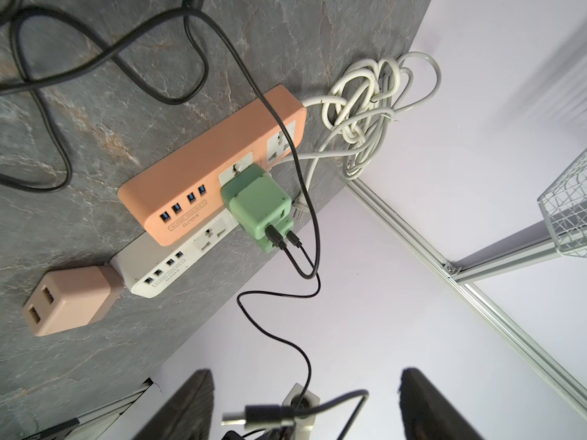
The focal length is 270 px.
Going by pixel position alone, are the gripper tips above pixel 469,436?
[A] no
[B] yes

B

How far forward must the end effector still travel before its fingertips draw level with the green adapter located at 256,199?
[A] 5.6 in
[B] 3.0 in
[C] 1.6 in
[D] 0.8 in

A

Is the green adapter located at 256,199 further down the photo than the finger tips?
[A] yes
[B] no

B

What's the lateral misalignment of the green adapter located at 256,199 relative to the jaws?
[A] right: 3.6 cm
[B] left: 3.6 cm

B

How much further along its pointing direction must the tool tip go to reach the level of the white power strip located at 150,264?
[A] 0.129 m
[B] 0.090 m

A

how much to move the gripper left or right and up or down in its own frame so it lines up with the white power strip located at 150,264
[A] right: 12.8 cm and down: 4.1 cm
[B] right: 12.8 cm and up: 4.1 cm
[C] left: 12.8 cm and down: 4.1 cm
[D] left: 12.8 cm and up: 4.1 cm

C

